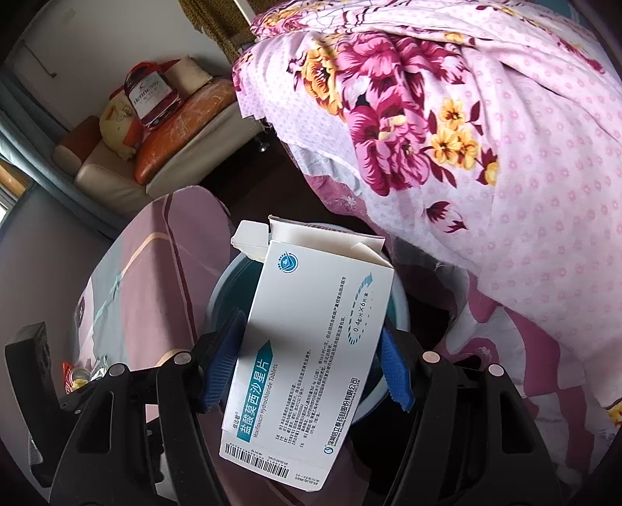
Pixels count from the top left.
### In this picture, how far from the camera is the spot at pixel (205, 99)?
Roughly 34.5 inches from the viewpoint.

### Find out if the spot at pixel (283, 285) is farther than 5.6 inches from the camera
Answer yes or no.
no

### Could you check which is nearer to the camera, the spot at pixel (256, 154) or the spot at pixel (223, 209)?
The spot at pixel (223, 209) is nearer.

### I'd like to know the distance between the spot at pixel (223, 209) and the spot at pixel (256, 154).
About 31.7 inches apart.

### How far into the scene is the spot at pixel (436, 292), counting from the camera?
Roughly 13.7 inches.

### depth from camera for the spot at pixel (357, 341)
3.8 inches.

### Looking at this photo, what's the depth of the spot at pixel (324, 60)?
About 8.7 inches from the camera.

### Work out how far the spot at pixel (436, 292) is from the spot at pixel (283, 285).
Approximately 13.1 inches.

